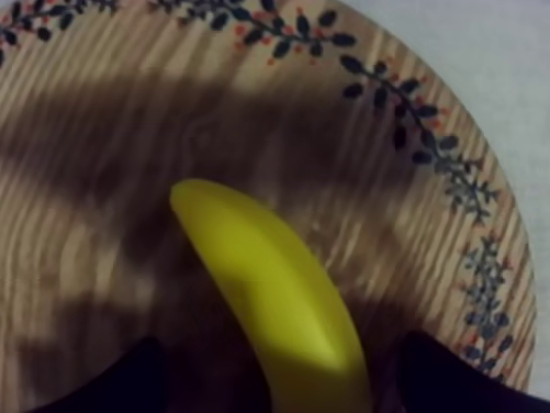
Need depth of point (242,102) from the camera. 15.8 cm
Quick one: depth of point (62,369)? 15.6 cm
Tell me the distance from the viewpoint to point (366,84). 15.8 cm
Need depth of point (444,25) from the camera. 16.8 cm
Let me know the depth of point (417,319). 15.6 cm
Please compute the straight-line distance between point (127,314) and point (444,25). 18.3 cm
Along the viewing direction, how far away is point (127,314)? 15.7 cm
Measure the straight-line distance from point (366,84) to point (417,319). 9.4 cm
